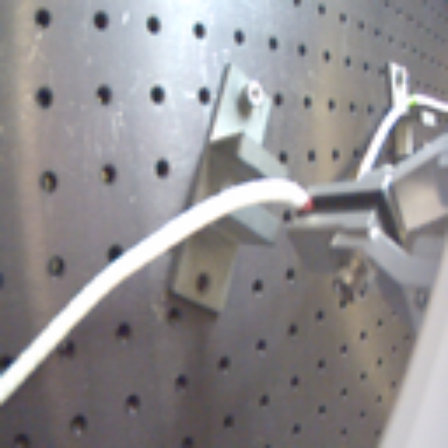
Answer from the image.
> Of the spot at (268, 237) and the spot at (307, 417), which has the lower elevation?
The spot at (307, 417).
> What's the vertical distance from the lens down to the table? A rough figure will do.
Roughly 14 cm.
